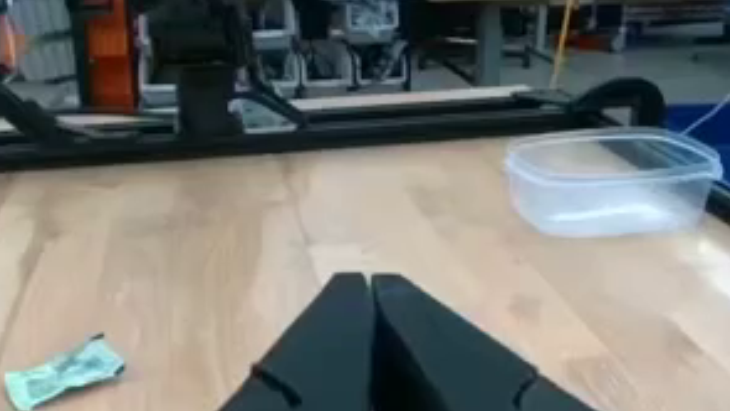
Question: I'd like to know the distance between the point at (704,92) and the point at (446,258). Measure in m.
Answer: 3.528 m

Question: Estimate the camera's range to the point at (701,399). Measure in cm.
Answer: 40.6 cm

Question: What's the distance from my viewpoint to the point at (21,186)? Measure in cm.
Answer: 66.9 cm

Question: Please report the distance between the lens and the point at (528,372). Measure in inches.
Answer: 3.0 in

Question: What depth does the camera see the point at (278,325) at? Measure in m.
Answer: 0.461 m

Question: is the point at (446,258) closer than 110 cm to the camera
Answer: yes

